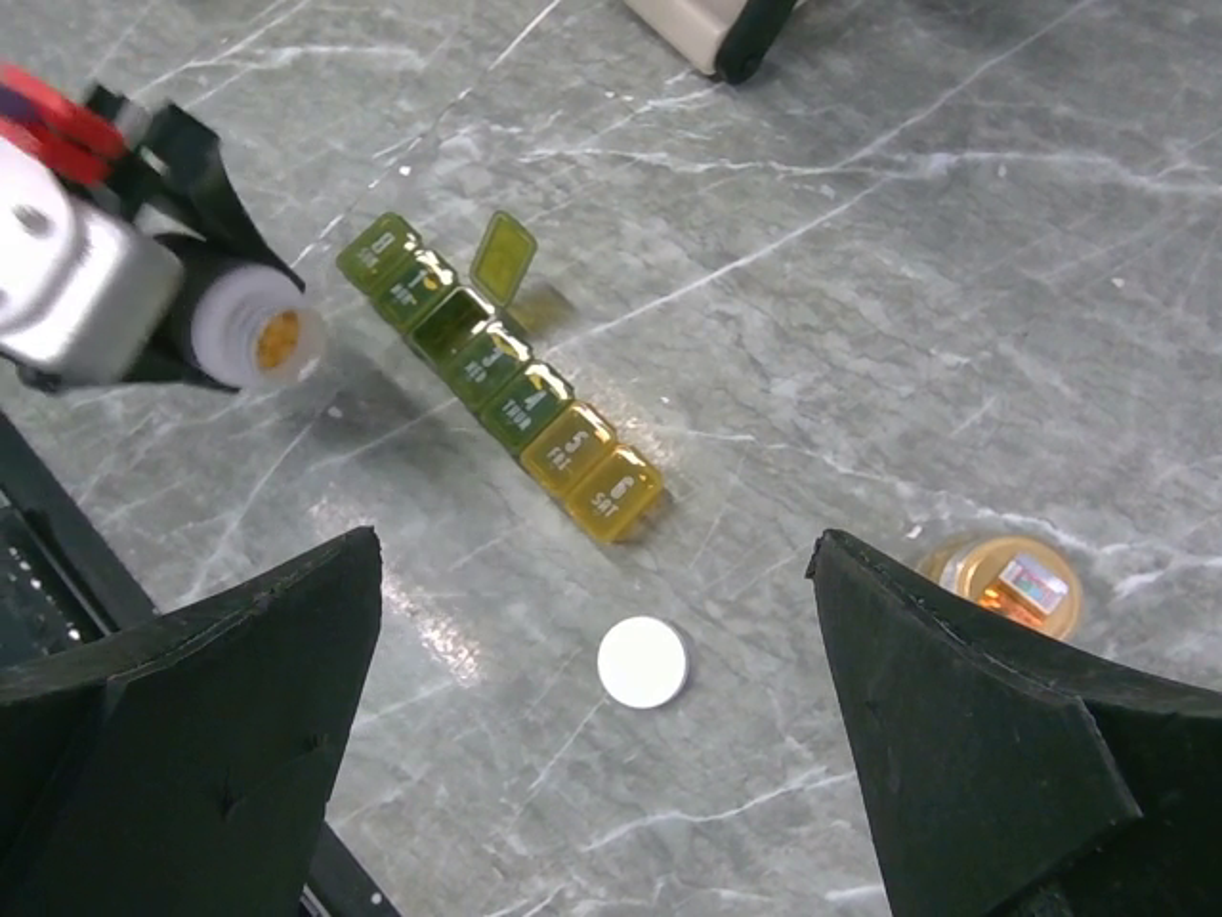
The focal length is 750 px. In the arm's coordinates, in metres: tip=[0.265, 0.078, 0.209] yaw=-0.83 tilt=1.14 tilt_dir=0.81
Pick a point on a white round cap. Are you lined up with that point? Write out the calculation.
White round cap: pixel (642, 654)
Going straight down, the gripper lands at: (684, 607)
Offset right in the picture ≈ -0.017 m
Offset up in the picture ≈ -0.021 m
Picture right, in the arm's axes = (cos(yaw), sin(yaw)) = (cos(-0.83), sin(-0.83)) = (0.675, -0.738)
Picture up, in the arm's axes = (-sin(yaw), cos(yaw)) = (0.738, 0.675)
Move = offset right × picture right + offset up × picture up = -0.017 × (0.675, -0.738) + (-0.021) × (0.738, 0.675) = (-0.027, -0.002) m
Target = tip + move = (0.265, 0.078) + (-0.027, -0.002) = (0.238, 0.076) m
Distance to move = √((-0.027)² + (-0.002)²) = 0.027 m
Lined up (within 0.02 m)? 0.027 ≥ 0.02, so no
